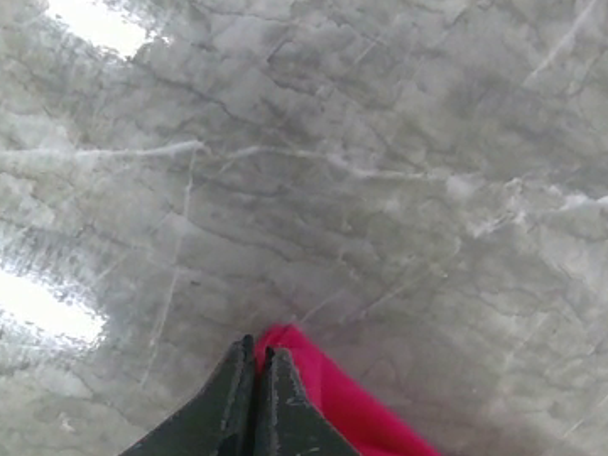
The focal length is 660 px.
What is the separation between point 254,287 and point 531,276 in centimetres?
8.2

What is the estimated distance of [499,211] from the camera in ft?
0.621

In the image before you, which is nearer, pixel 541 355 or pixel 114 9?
pixel 114 9

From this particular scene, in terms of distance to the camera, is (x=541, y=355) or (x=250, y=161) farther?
(x=541, y=355)

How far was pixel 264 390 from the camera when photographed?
0.378 ft

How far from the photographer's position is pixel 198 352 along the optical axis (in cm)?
18.3

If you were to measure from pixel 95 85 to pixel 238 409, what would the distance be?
99 mm

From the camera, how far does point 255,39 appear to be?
0.169 meters

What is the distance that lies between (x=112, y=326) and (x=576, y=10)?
0.494 ft

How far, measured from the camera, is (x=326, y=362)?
189mm

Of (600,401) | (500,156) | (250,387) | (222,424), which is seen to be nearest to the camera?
(222,424)

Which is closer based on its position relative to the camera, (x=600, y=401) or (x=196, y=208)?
(x=196, y=208)

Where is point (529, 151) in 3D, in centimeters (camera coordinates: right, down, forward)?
(6.3, -2.1, 18.7)

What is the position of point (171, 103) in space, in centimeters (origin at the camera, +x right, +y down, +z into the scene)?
(-3.4, -3.1, 16.9)

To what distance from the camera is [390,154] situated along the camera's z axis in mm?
181

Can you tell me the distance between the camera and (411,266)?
0.188 metres

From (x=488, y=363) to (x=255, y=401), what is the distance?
0.107m

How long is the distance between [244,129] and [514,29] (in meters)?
0.076

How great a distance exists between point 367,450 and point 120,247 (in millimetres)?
91

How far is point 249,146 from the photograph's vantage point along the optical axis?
0.572ft

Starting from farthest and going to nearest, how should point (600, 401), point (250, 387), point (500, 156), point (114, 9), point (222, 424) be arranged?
point (600, 401) → point (500, 156) → point (114, 9) → point (250, 387) → point (222, 424)

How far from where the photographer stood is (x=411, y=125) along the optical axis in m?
0.180

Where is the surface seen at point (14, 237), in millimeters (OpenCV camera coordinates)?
(-75, 2, 169)
